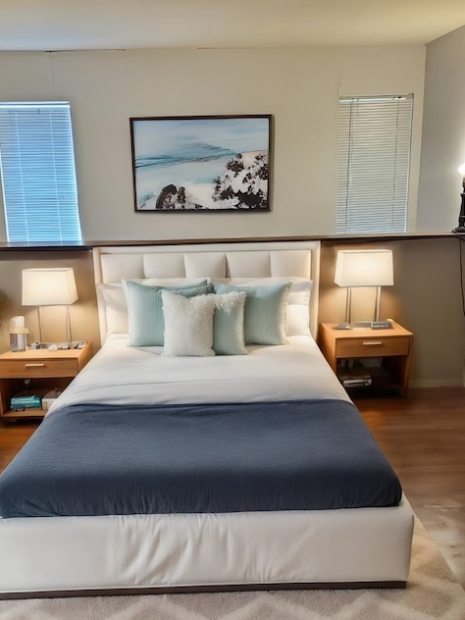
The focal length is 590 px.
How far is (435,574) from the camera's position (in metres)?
2.33

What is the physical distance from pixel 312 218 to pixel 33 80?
9.17ft

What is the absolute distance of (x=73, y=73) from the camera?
17.5ft

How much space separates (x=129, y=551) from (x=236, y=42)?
169 inches

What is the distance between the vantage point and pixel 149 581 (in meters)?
2.19

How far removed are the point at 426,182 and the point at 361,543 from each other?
3.95m

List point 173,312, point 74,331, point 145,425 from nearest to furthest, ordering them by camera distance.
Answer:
point 145,425 → point 173,312 → point 74,331

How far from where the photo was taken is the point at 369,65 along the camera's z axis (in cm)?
540

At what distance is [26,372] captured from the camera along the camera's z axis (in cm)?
377

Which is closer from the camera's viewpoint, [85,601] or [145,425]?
[85,601]

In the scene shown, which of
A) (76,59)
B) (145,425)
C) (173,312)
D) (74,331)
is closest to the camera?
(145,425)

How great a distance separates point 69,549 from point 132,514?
0.27 metres

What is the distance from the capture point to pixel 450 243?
14.2 feet

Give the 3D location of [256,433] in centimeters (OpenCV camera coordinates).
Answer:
(10, 53, 252)

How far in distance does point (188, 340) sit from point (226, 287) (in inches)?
19.5

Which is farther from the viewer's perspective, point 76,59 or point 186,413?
point 76,59

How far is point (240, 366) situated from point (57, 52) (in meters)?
3.64

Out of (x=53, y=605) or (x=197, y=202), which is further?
(x=197, y=202)

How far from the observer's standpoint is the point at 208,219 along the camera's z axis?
560 cm

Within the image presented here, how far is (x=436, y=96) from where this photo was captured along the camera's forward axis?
16.7 feet

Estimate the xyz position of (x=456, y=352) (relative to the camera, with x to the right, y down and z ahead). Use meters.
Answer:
(1.70, 0.33, 4.47)

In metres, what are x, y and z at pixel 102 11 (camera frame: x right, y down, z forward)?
(-0.85, -1.94, 3.94)

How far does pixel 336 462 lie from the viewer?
2237 millimetres
